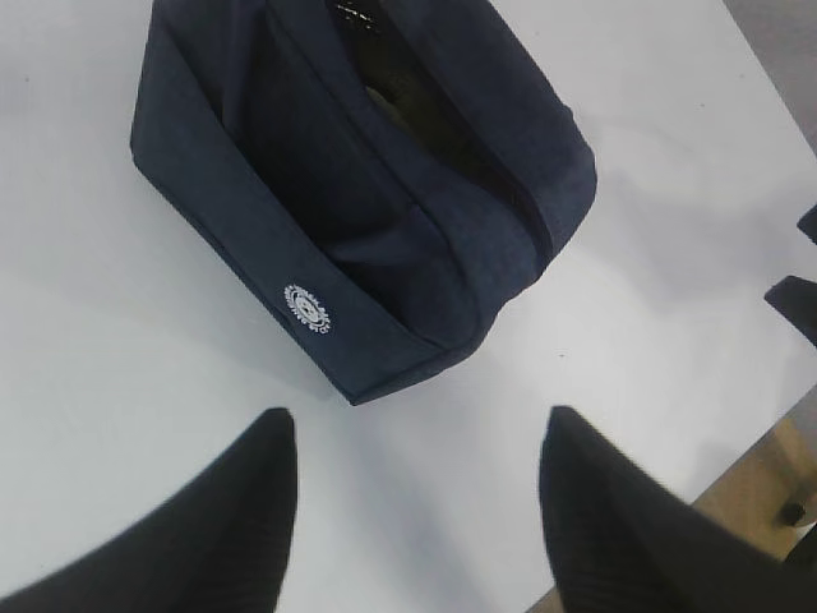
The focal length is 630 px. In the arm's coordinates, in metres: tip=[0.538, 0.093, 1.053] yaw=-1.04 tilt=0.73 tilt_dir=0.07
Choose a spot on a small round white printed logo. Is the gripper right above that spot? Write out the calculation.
Small round white printed logo: pixel (307, 310)
Going straight down, the gripper lands at: (235, 458)
Error right in the image: about 0.024 m
Error up in the image: about 0.079 m
Image right, in the arm's axes = (cos(yaw), sin(yaw)) = (cos(-1.04), sin(-1.04)) = (0.506, -0.862)
Image up, in the arm's axes = (-sin(yaw), cos(yaw)) = (0.862, 0.506)
Move = error right * image right + error up * image up = 0.024 * (0.506, -0.862) + 0.079 * (0.862, 0.506) = (0.080, 0.019) m
Target = tip + move = (0.538, 0.093) + (0.080, 0.019) = (0.618, 0.112) m
Distance to move = sqrt(0.080^2 + 0.019^2) = 0.082 m
Lined up (within 0.02 m)? 0.082 >= 0.02, so no
